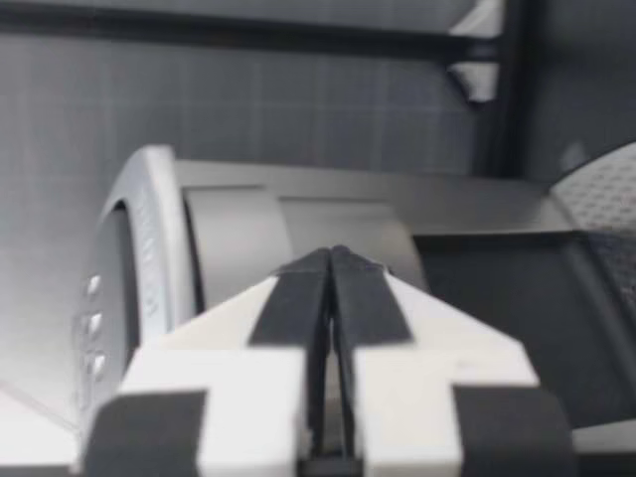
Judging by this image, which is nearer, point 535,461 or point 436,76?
point 535,461

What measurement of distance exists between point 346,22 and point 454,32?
0.081 m

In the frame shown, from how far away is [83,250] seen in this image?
1.409 feet

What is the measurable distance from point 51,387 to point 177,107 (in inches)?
8.59

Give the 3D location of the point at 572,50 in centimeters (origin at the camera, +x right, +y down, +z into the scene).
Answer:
(14.5, -11.4, 39.1)

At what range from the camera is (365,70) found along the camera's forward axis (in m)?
0.441

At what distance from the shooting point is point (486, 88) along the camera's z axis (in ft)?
1.476

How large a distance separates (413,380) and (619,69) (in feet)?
1.130

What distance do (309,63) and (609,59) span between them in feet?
0.614

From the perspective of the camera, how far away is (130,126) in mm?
411

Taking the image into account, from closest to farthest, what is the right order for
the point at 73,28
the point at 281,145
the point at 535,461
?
the point at 535,461 < the point at 73,28 < the point at 281,145

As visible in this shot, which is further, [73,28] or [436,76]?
[436,76]

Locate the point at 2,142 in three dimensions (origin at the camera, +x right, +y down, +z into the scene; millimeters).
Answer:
(-207, -57, 390)

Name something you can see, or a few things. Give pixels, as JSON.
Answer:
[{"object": "machine", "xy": [249, 229]}]

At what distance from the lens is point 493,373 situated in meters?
0.063

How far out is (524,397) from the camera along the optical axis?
0.192ft

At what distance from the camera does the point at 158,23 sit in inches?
15.03

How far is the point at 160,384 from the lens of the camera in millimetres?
61
